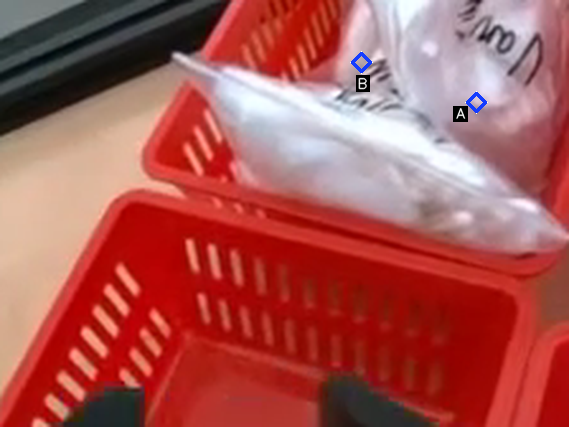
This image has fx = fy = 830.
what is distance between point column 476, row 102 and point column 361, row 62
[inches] In the real scene, point column 476, row 102 and point column 361, row 62 are separated by 1.8 inches, point to point.
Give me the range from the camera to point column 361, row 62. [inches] In this image, the depth of point column 361, row 62 is roughly 10.7 inches.
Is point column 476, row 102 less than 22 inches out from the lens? yes
